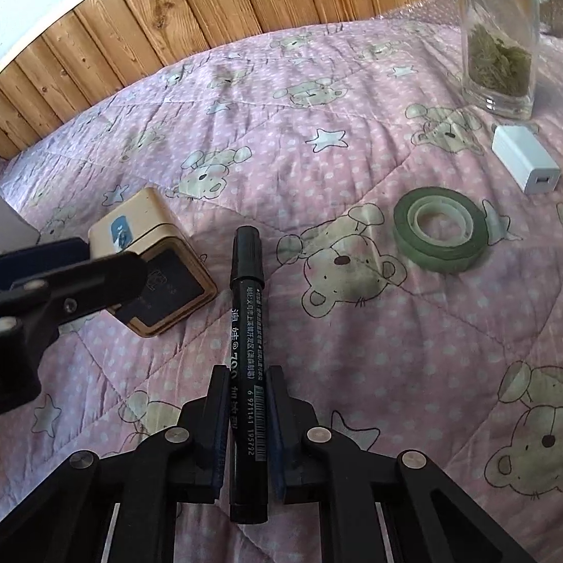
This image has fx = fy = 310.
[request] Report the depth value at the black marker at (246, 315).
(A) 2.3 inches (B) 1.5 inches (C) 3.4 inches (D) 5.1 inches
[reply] D
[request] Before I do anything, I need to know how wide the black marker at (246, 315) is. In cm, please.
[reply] 1.3 centimeters
